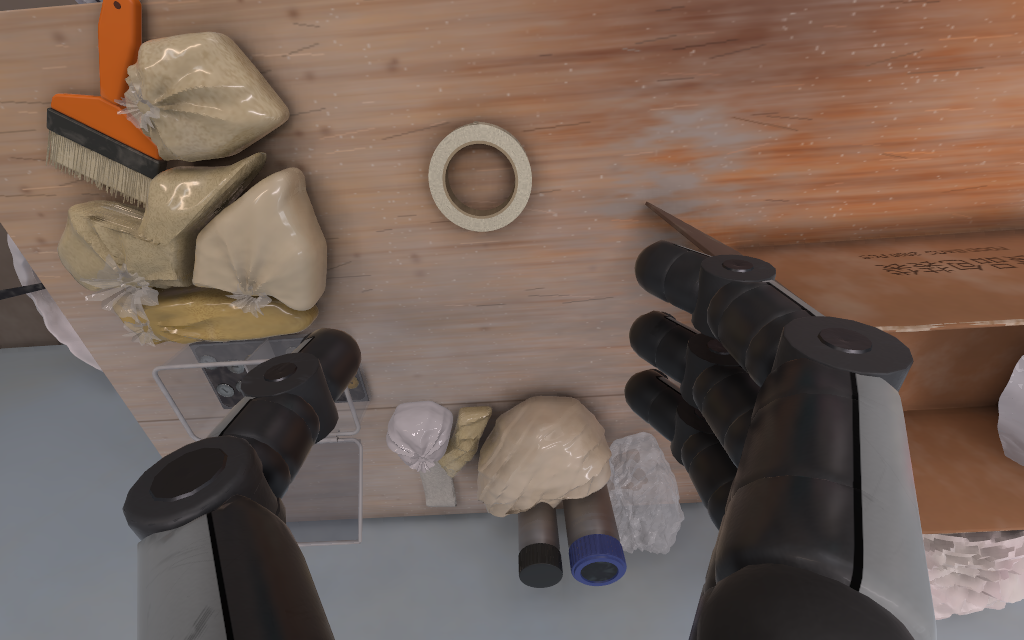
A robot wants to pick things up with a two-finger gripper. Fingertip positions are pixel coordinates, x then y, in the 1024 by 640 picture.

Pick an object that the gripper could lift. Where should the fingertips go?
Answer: [[422, 156], [459, 169]]

